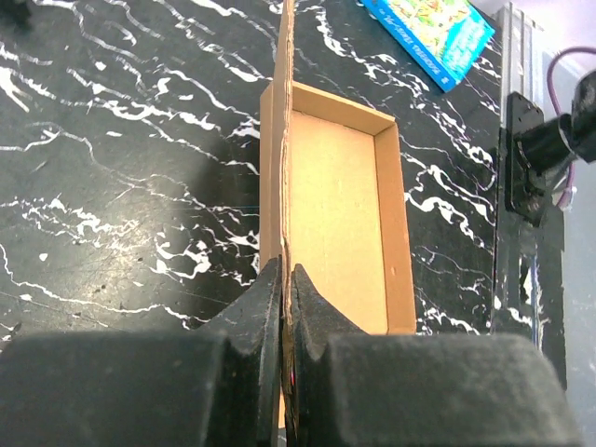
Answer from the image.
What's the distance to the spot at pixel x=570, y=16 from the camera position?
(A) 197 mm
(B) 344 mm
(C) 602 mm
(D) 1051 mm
C
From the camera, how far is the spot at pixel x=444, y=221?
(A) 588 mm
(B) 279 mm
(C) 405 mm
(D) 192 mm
C
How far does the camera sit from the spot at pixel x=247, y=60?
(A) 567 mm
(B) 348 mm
B
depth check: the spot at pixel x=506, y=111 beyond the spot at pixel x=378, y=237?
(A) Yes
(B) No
A
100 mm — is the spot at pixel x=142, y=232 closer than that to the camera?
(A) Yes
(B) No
B
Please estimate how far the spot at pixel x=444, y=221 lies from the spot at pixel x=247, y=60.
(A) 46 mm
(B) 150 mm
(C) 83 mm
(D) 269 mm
D
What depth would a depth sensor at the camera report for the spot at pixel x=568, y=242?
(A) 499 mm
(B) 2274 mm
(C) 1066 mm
A
